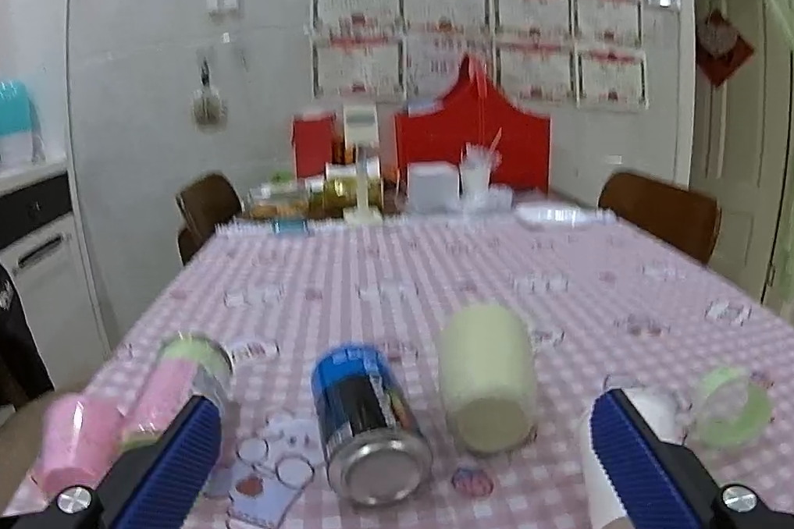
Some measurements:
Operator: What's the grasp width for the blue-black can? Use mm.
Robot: 59
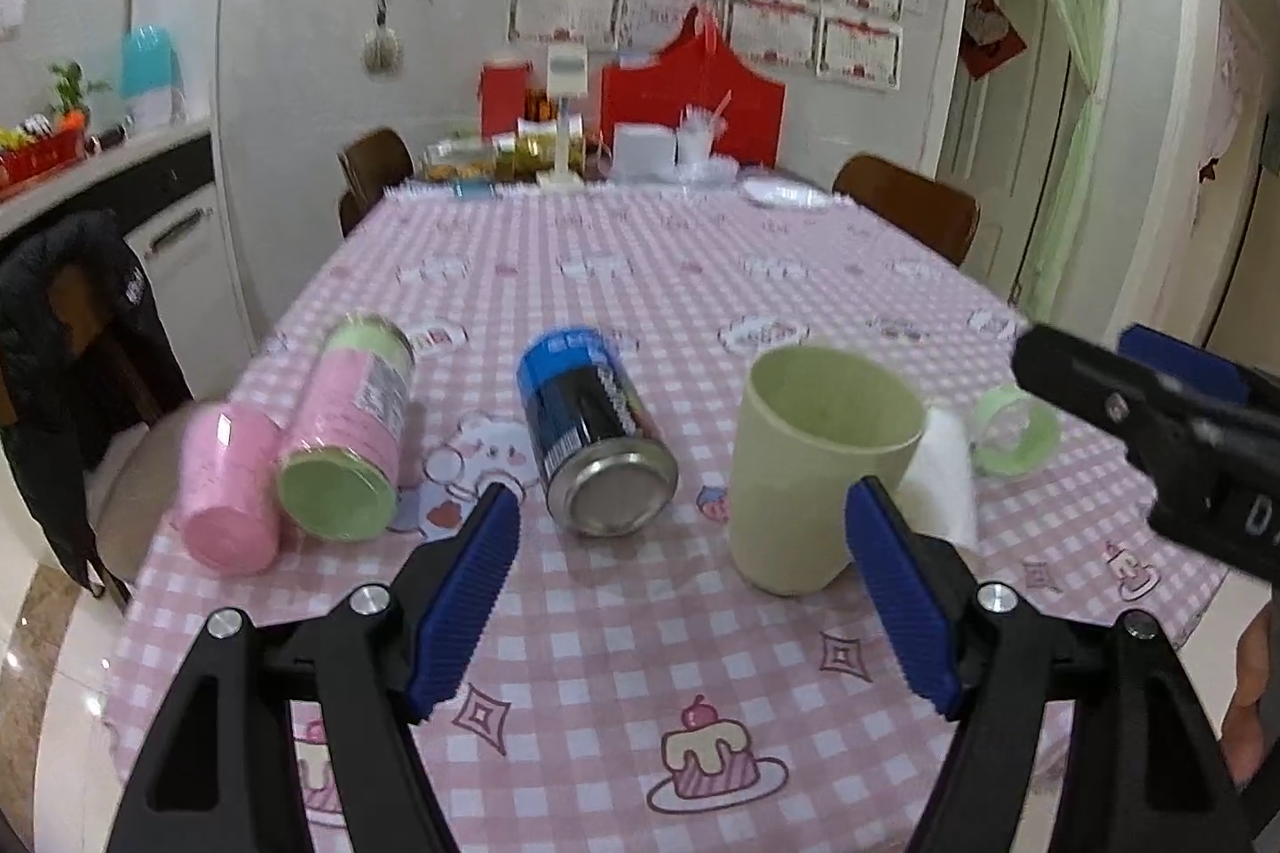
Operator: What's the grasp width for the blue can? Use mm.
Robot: 58
